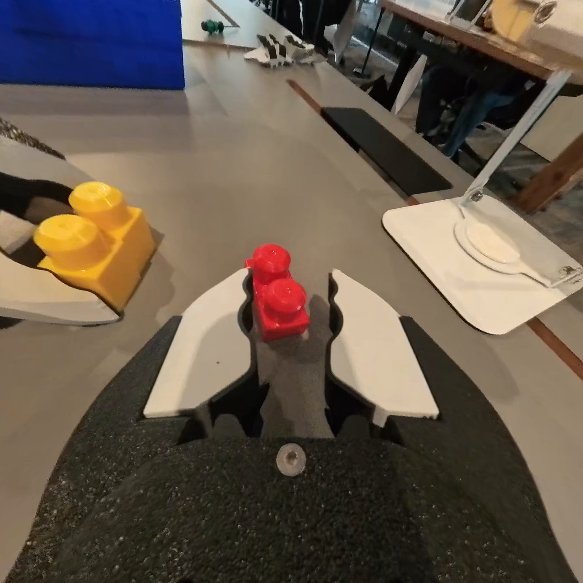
Q: Nearer to camera: the red block at x=277, y=299, or point x=328, y=101?
A: red block at x=277, y=299
Q: point x=319, y=204 or point x=42, y=225 nearer to camera
A: point x=42, y=225
Q: Tell me the distance from the viewpoint to the table at x=220, y=189. Answer in meters.
A: 0.260
